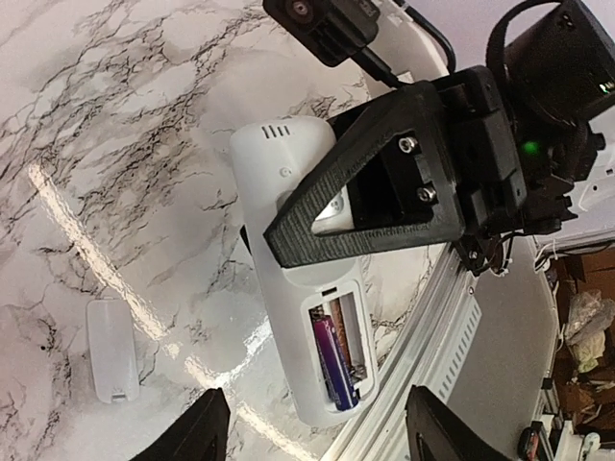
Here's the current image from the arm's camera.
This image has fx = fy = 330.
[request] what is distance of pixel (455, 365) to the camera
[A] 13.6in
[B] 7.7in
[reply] [A] 13.6in
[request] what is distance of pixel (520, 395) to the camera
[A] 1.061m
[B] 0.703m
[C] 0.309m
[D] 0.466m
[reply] [D] 0.466m
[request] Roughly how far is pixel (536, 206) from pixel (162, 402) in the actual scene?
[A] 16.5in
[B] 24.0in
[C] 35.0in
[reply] [A] 16.5in
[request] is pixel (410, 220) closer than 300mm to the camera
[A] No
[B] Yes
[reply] [B] Yes
